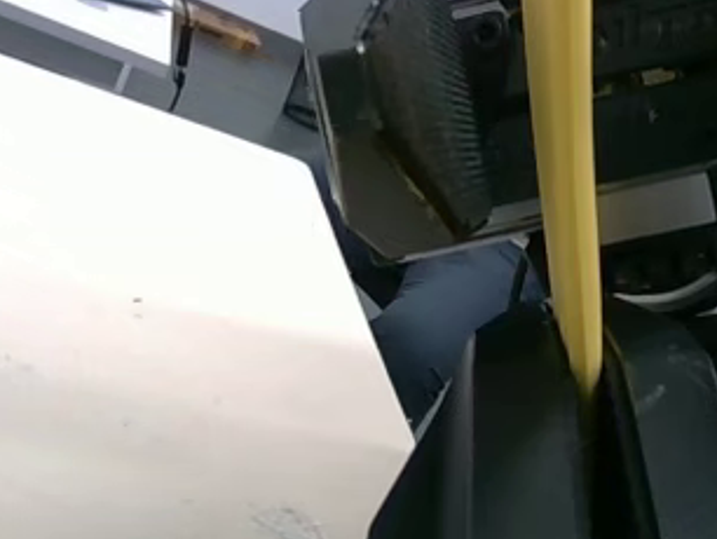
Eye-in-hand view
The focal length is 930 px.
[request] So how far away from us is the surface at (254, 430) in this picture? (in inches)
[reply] Looks like 15.0 in.
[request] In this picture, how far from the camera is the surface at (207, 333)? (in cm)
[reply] It's about 43.4 cm away.
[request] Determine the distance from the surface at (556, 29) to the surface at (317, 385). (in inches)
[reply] I'd say 14.8 in.
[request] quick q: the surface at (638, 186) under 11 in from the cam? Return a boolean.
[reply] true
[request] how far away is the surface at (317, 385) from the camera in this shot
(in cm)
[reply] It's roughly 43.4 cm from the lens.
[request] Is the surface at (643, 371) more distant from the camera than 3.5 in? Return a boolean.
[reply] false
